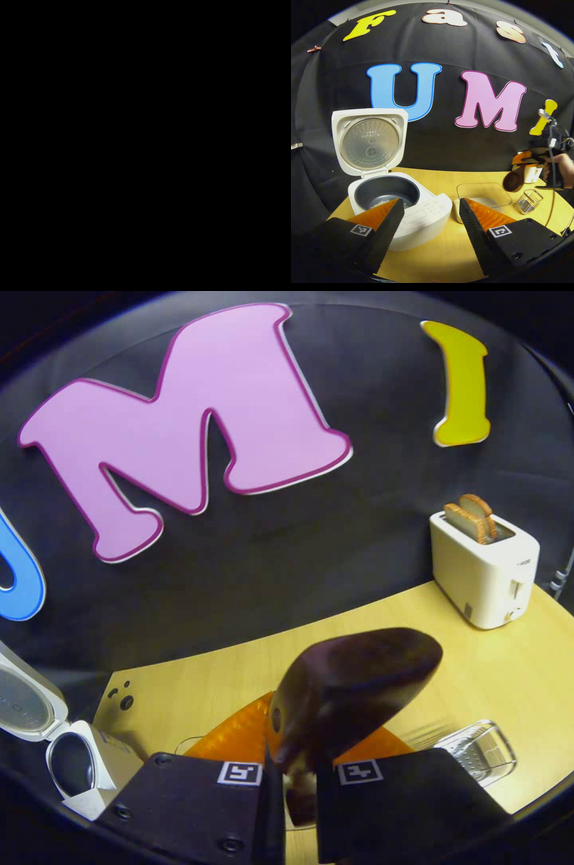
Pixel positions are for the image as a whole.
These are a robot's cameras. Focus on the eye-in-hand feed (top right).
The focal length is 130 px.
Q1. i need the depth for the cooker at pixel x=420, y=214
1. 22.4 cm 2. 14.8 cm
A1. 1

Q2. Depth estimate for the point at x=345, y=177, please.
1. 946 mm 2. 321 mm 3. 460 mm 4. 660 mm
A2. 4

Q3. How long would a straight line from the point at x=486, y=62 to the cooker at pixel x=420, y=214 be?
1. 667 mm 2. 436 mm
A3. 1

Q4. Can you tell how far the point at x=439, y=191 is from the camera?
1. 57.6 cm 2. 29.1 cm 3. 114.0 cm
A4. 1

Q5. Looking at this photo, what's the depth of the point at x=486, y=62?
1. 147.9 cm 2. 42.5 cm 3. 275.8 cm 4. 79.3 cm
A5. 2

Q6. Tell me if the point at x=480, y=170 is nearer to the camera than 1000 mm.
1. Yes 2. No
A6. 1

